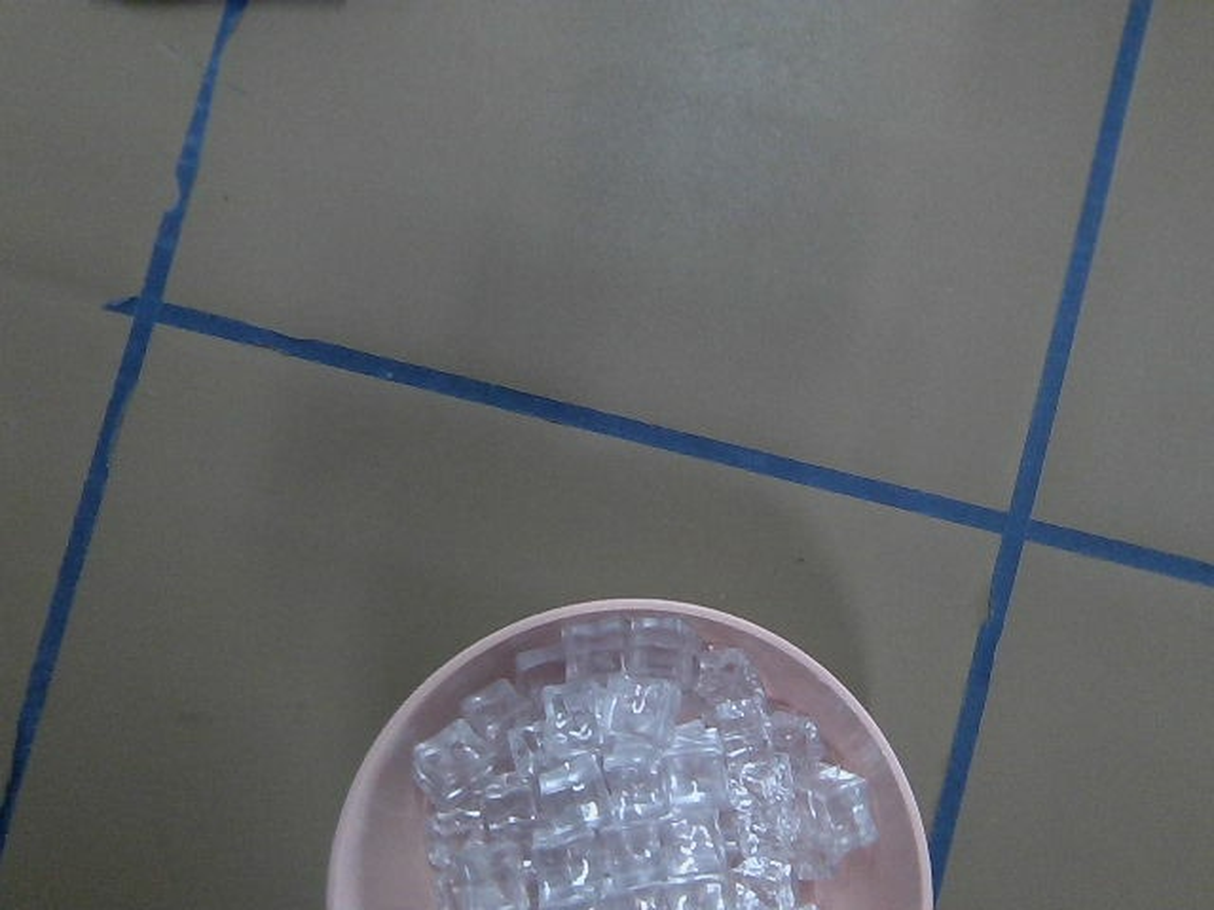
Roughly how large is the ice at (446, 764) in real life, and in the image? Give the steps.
Actual span ≈ 2.8 cm
Edge pixels: (423, 788), (477, 735)
Span in pixels = √((477 − 423)² + (788 − 735)²) = 76 px
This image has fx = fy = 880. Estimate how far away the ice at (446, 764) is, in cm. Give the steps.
Distance = focal length × actual span / span in pixels = 880 × 2.8 / 76 = 32.4 cm
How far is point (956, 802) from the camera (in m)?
0.390
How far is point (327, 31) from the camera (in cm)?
40.3
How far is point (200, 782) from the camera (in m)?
0.388
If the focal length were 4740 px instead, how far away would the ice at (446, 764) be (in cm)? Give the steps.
Distance = focal length × actual span / span in pixels = 4740 × 2.8 / 76 = 174.6 cm
